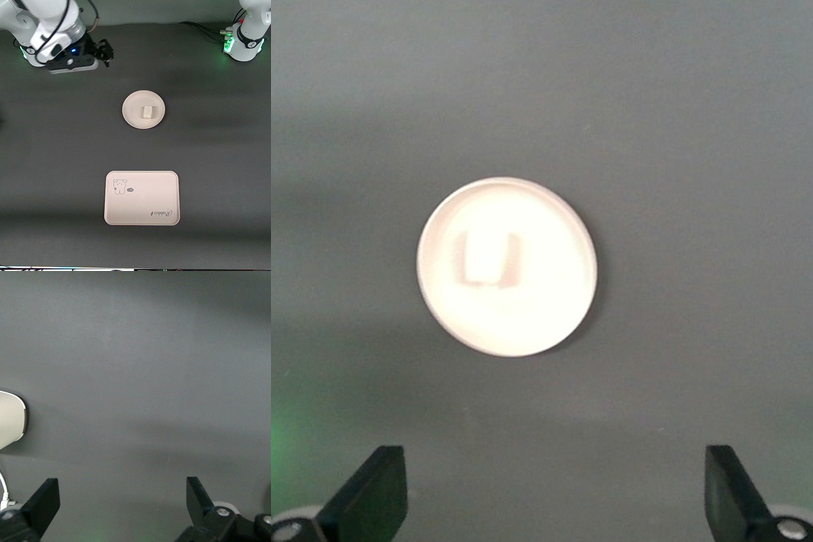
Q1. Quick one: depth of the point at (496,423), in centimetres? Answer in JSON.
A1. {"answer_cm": 63.6}

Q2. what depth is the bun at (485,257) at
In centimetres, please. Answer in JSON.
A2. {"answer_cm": 53.8}

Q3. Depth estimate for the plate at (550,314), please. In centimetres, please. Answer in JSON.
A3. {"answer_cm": 57.2}

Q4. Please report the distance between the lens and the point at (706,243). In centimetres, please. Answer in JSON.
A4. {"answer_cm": 53.7}

